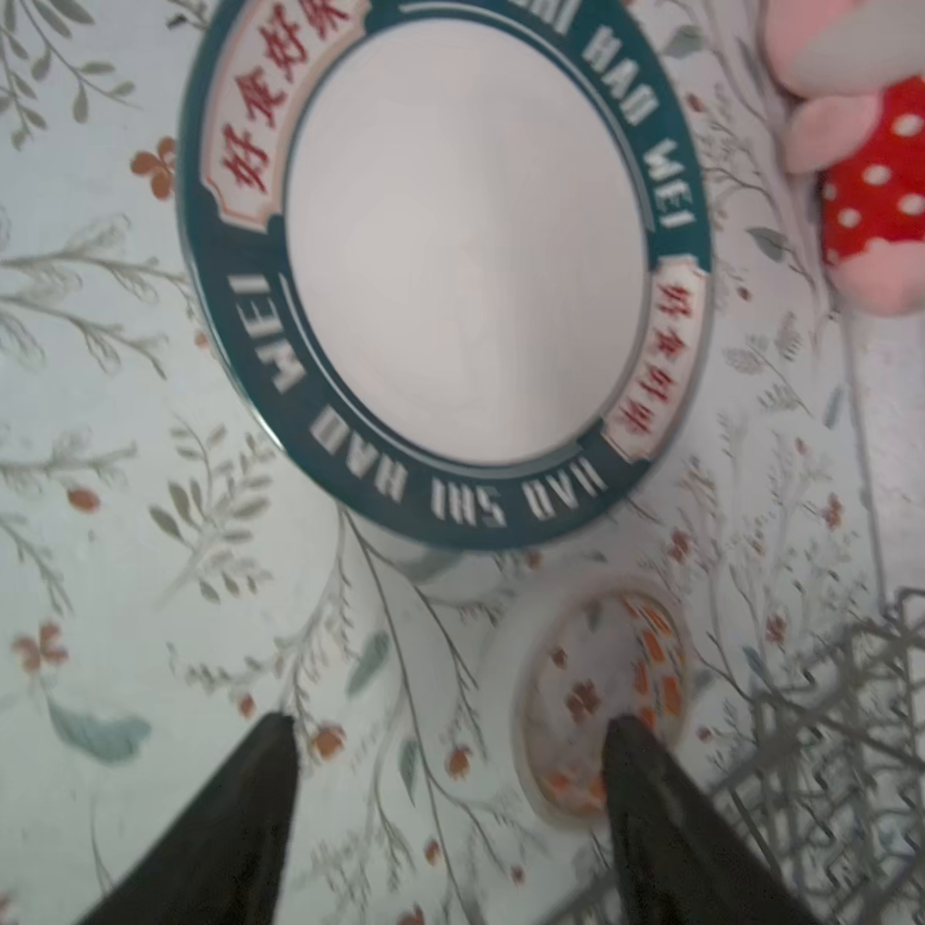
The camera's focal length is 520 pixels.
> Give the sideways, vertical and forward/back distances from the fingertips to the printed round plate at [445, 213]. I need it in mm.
Left: 0 mm, up: 75 mm, forward: 141 mm
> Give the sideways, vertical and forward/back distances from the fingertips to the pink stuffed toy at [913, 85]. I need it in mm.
Right: 208 mm, up: 120 mm, forward: 209 mm
